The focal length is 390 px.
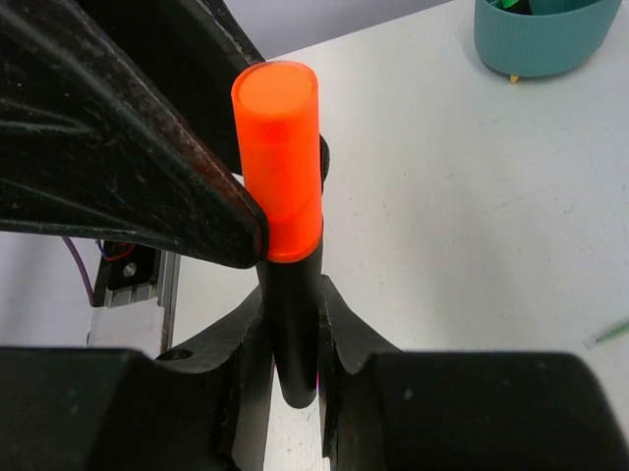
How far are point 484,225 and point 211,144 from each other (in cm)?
36.0

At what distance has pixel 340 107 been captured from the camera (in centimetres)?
54.4

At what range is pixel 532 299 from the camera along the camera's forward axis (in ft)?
1.157

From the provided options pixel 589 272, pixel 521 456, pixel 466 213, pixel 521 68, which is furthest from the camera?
pixel 521 68

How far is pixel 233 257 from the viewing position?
7.6cm

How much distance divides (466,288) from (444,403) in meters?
0.371

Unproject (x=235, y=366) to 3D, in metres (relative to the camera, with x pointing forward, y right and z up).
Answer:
(0.064, -0.013, -0.021)

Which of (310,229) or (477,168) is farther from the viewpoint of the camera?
(477,168)

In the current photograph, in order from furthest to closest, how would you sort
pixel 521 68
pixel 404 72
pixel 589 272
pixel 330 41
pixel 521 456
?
1. pixel 330 41
2. pixel 404 72
3. pixel 521 68
4. pixel 589 272
5. pixel 521 456

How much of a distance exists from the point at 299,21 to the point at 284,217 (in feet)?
2.164

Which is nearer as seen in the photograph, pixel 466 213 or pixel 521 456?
pixel 521 456

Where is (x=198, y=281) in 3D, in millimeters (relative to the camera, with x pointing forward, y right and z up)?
(470, -143, -49)

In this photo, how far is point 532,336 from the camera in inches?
13.30

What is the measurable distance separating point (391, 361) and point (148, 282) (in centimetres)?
50.5

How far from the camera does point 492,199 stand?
41.0 cm

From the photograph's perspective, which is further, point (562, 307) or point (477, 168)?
point (477, 168)

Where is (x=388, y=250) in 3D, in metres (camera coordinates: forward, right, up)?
(0.417, 0.080, -0.010)

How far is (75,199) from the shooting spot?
7.8 centimetres

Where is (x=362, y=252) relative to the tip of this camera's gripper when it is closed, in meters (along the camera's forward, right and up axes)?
(0.276, 0.058, 0.004)

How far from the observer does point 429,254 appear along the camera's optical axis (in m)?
0.402

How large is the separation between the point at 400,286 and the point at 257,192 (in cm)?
33.9

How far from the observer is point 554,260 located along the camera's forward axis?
36.3cm

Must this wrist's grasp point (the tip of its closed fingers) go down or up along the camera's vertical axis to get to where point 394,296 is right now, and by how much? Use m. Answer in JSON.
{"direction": "down", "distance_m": 0.040}

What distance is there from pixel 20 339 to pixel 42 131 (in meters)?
0.583

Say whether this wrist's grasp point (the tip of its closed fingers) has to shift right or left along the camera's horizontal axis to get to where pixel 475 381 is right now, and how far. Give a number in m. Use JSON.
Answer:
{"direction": "right", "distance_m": 0.020}

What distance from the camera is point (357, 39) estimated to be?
1.987 feet

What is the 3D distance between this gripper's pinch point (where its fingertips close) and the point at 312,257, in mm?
63
